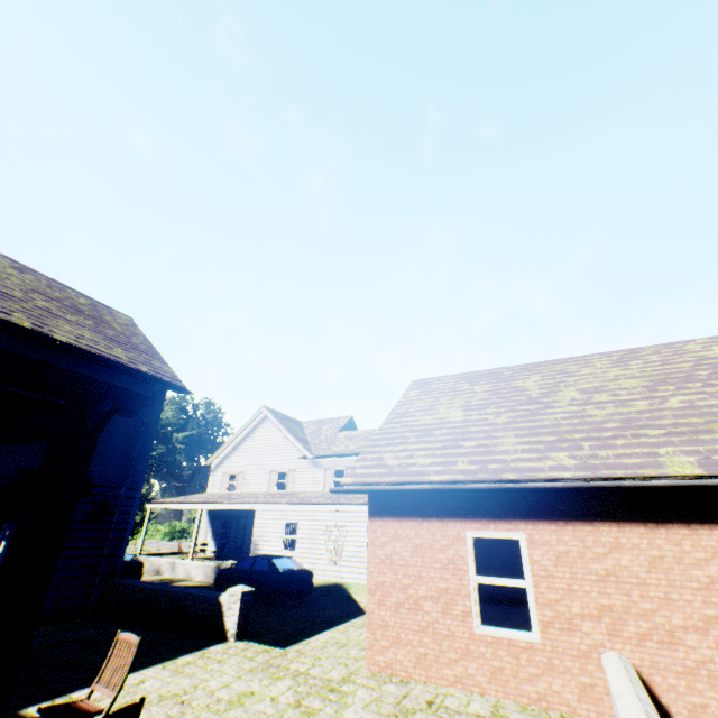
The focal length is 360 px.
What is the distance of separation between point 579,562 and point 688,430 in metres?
3.25

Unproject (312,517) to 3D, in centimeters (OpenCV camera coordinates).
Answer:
(-251, 855, 1933)

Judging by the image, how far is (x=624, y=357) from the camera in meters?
10.8

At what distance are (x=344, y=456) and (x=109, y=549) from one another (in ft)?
52.2

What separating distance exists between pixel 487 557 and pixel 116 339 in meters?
17.1

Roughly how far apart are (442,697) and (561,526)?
334cm

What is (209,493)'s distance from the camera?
29.3m

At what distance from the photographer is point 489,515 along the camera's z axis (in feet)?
22.3

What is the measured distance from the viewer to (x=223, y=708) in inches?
204

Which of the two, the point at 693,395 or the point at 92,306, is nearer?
the point at 693,395

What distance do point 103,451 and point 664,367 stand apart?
52.7 ft

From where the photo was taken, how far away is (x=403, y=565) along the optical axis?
7.14m

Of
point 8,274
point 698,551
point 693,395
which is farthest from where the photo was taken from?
point 8,274

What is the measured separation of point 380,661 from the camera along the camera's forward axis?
669cm

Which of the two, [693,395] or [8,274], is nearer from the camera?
[693,395]

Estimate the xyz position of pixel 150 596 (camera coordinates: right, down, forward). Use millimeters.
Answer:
(-5575, 6356, 9617)

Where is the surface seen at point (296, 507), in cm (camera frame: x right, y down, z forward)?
(-346, 826, 1994)

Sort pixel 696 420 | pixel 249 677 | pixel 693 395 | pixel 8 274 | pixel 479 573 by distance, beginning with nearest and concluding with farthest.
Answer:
pixel 249 677, pixel 696 420, pixel 693 395, pixel 8 274, pixel 479 573

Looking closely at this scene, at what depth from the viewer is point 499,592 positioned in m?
14.4

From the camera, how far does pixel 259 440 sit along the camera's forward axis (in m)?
29.6

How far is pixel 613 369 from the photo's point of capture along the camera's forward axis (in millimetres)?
10164

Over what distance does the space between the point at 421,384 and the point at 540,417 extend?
5.43m

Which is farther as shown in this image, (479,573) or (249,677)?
(479,573)
